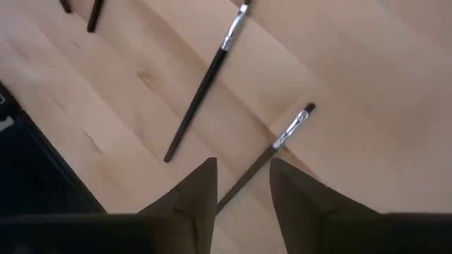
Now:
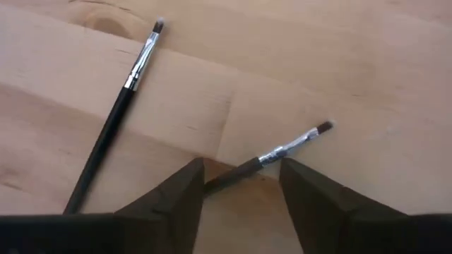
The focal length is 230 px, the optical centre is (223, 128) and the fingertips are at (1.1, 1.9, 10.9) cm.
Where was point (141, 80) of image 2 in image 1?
[232, 43]
